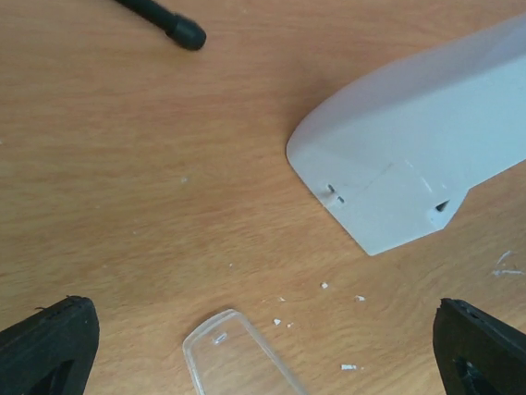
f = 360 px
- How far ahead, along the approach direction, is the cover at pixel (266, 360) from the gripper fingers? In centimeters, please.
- Still 8.2 centimeters.
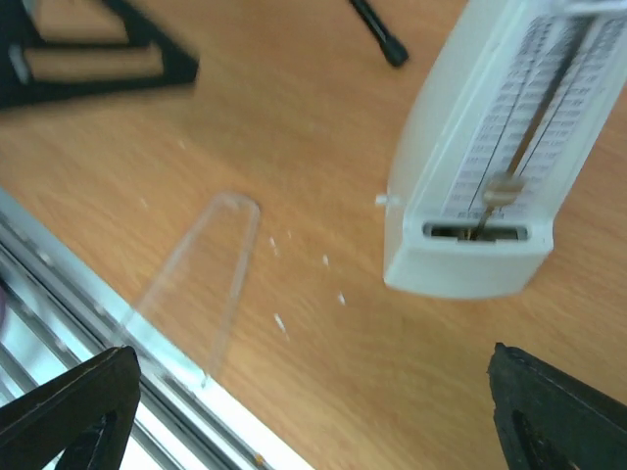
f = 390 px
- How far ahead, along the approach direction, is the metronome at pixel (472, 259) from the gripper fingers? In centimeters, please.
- Still 11.5 centimeters.
